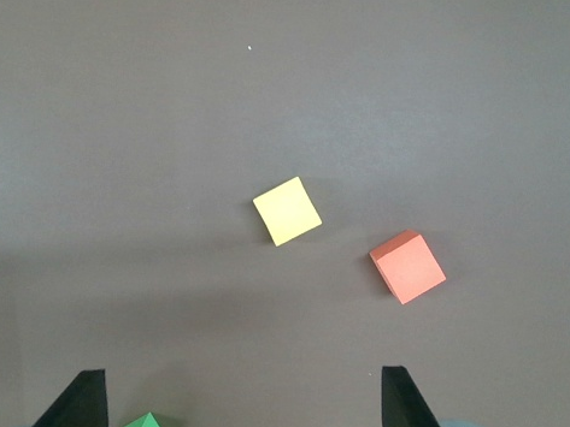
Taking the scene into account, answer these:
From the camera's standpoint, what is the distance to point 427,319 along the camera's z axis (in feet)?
2.017

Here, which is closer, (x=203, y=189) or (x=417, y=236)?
(x=417, y=236)

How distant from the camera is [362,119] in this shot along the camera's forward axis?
0.598 meters

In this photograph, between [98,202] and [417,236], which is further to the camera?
[98,202]

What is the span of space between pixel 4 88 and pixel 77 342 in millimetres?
347

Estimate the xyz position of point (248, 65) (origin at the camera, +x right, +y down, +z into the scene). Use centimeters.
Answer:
(-4.7, -19.0, 59.3)

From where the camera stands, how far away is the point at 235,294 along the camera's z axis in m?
0.611

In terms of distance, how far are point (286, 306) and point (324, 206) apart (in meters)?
0.140

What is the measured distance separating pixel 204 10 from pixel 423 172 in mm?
350

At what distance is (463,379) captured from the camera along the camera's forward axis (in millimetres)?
620

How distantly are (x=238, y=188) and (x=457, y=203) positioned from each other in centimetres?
28.4

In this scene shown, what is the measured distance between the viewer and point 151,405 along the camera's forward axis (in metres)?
0.620

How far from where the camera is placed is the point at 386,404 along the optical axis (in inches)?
5.65

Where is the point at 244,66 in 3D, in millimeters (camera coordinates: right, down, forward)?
(-53, -188, 593)

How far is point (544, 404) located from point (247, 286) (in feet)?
1.385

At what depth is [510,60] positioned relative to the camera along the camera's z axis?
59.3 centimetres

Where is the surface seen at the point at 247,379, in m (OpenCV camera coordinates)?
(-0.050, 0.220, 0.619)

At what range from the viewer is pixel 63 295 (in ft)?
1.999

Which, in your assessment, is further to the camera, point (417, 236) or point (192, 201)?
point (192, 201)

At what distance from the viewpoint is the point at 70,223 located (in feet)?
1.979

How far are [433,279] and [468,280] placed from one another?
90 millimetres
